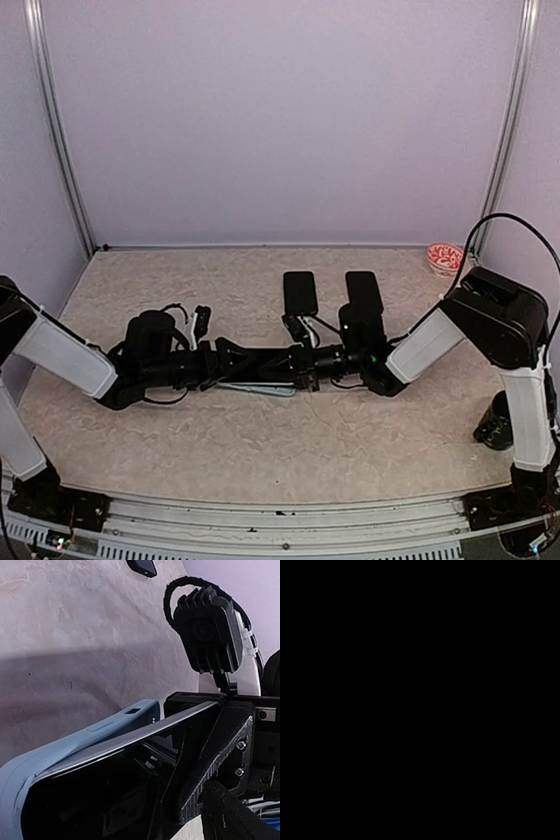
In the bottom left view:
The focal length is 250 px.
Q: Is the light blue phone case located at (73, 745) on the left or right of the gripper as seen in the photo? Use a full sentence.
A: To bring the tool in line with the light blue phone case located at (73, 745), nudge it left.
